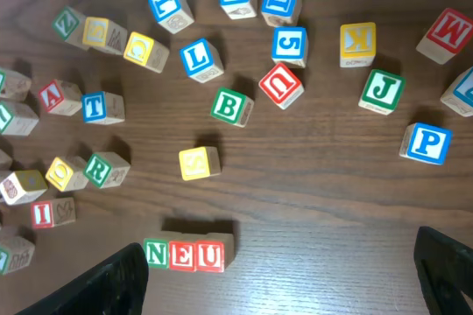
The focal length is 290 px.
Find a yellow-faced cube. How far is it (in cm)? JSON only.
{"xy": [199, 158], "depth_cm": 28.4}
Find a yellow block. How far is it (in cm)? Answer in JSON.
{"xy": [356, 33], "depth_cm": 25.0}
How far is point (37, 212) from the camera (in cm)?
32.8
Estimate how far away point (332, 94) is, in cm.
28.5
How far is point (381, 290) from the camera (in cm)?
27.6
